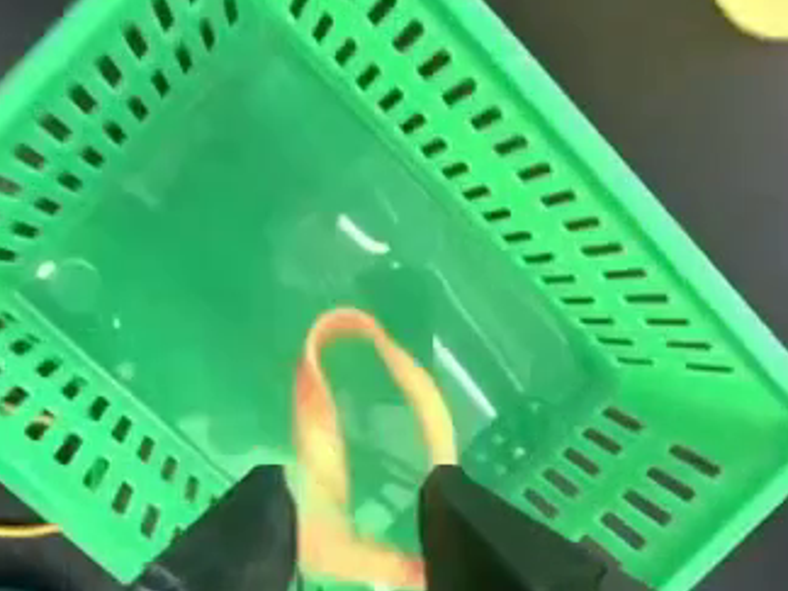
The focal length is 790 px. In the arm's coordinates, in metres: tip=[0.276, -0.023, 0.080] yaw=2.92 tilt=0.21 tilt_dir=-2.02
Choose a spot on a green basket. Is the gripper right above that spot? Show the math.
Green basket: at (278, 144)
Going straight down, the gripper lands at: (322, 394)
Error right in the picture ≈ -0.010 m
Error up in the picture ≈ 0.058 m
Picture right, in the arm's axes = (cos(yaw), sin(yaw)) = (cos(2.92), sin(2.92)) = (-0.976, 0.220)
Picture up, in the arm's axes = (-sin(yaw), cos(yaw)) = (-0.220, -0.976)
Move = error right × picture right + error up × picture up = -0.010 × (-0.976, 0.220) + 0.058 × (-0.220, -0.976) = (-0.003, -0.059) m
Goal = tip + move = (0.276, -0.023) + (-0.003, -0.059) = (0.273, -0.082) m
Distance to move = √((-0.003)² + (-0.059)²) = 0.059 m
Lined up (within 0.02 m)? 0.059 ≥ 0.02, so no
